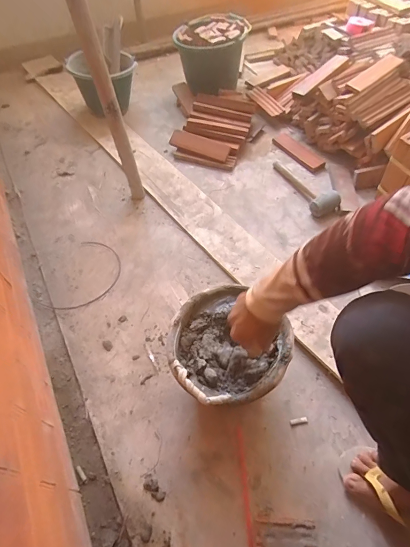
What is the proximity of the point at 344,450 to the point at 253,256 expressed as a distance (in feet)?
1.77

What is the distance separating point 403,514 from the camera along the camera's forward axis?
572 mm

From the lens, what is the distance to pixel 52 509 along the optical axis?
1.761 ft

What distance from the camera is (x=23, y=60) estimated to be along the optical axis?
5.758 feet

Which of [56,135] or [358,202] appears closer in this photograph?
[358,202]

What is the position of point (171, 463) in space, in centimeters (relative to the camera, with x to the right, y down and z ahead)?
(-6.8, 39.4, 70.1)

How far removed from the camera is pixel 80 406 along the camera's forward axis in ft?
2.58

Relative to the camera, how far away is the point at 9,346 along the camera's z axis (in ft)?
2.17

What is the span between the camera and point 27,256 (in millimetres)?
1051

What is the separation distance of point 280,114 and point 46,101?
1025 mm

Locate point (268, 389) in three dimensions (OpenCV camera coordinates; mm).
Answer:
(115, 211, 620)

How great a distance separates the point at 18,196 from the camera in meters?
1.21

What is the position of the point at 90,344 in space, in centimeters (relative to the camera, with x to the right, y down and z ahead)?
(-28.7, 17.8, 86.9)

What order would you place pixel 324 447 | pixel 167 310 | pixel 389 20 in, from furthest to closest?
1. pixel 389 20
2. pixel 167 310
3. pixel 324 447

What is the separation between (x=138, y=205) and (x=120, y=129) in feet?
0.81

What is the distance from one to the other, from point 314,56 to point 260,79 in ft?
0.80

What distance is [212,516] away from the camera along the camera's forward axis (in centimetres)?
64.6

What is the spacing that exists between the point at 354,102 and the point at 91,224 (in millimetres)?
939

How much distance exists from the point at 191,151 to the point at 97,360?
2.717 feet

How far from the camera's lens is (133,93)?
5.027 feet

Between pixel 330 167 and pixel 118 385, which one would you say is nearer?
pixel 118 385

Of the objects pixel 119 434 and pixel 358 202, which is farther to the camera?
pixel 358 202

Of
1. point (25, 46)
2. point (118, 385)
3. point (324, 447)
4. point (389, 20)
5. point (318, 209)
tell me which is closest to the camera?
point (324, 447)
